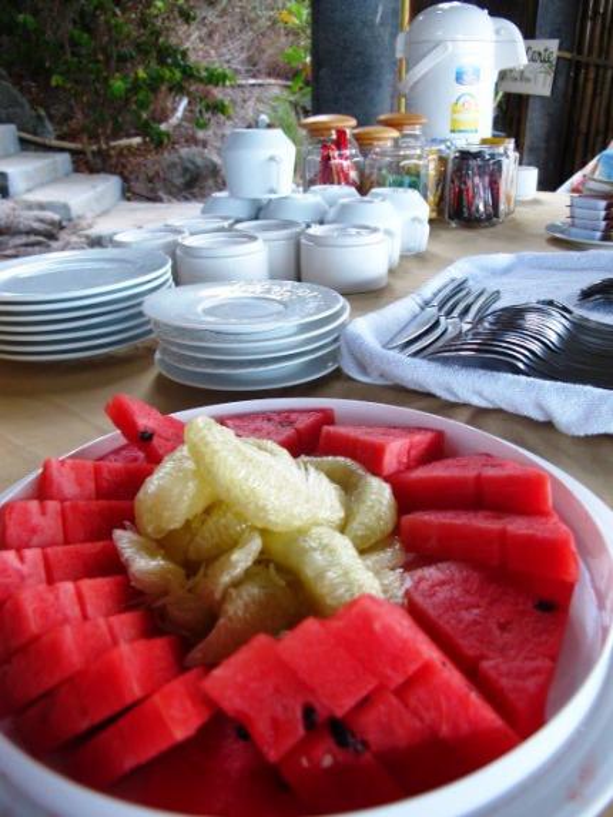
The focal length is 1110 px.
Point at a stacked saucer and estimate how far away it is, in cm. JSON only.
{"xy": [247, 334], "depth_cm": 77.0}
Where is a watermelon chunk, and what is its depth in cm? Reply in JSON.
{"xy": [499, 545], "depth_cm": 52.8}
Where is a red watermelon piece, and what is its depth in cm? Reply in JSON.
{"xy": [491, 632], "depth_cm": 49.3}
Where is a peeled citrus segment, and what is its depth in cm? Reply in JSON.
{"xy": [263, 481], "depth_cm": 52.3}
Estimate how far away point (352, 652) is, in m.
0.451
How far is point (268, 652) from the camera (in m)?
0.455
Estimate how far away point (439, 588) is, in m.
0.513
